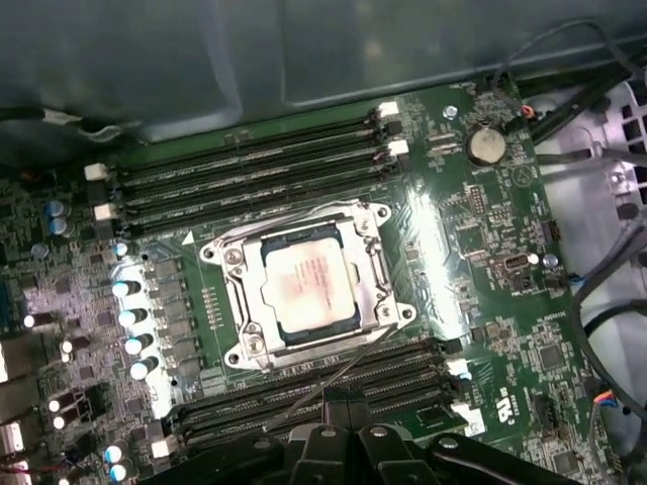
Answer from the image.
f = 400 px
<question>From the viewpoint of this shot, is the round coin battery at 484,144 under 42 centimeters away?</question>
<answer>yes</answer>
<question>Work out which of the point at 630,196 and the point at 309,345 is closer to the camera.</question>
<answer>the point at 309,345</answer>
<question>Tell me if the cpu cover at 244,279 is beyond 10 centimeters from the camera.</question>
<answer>yes</answer>
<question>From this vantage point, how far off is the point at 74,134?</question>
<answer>18.2 centimeters</answer>
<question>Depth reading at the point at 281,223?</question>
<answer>20.9 centimeters</answer>
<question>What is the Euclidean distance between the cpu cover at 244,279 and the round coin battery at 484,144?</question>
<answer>14.9 centimeters</answer>
